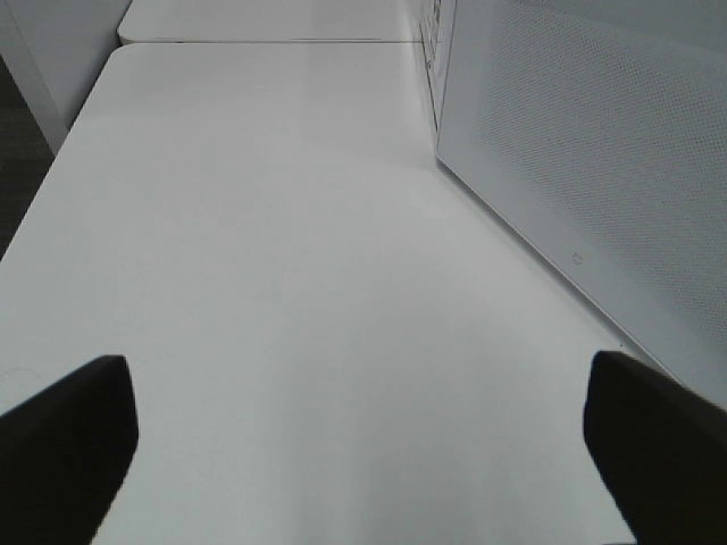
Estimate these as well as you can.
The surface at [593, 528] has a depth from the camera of 32.1 centimetres.
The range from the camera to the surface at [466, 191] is 51.4 centimetres.
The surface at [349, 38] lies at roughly 69.6 centimetres from the camera.
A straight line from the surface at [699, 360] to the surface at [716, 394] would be 2.1 centimetres long.
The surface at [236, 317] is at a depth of 42.2 centimetres.
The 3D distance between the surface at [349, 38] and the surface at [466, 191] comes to 29.8 centimetres.
